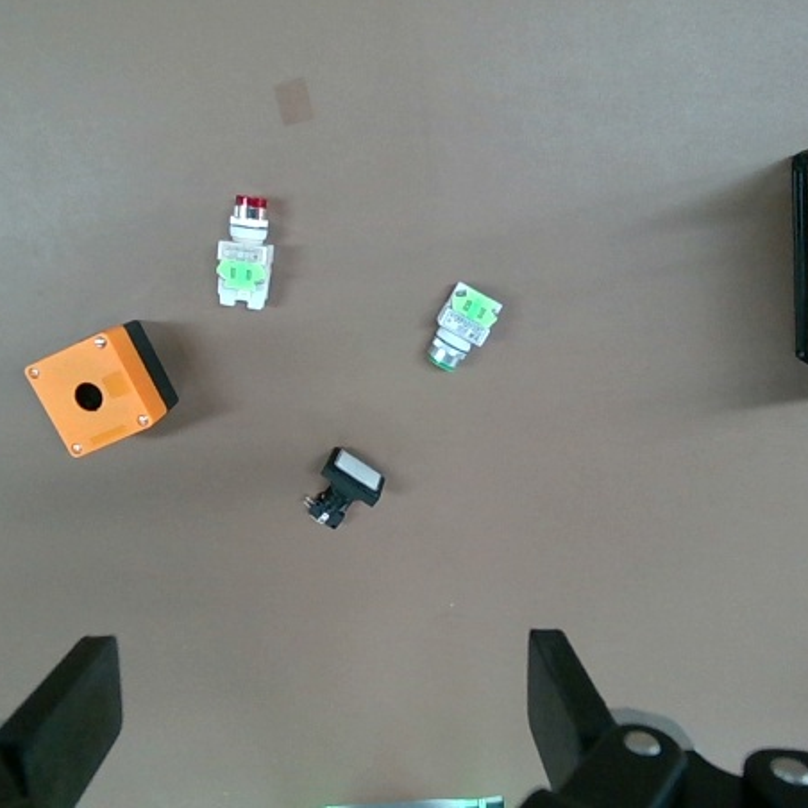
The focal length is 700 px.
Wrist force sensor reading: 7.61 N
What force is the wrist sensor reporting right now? The wrist sensor is reporting a force of 7.61 N.
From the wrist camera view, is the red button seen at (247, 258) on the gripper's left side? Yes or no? yes
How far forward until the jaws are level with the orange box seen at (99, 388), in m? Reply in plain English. Around 0.344 meters forward.
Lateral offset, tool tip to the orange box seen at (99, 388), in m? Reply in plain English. 0.190 meters left or so.
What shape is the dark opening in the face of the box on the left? The dark opening is round.
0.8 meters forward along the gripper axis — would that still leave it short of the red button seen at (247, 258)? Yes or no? no
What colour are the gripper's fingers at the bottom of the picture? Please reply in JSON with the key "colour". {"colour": "black"}
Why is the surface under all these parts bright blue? It isn't blue; it's greyish-brown.
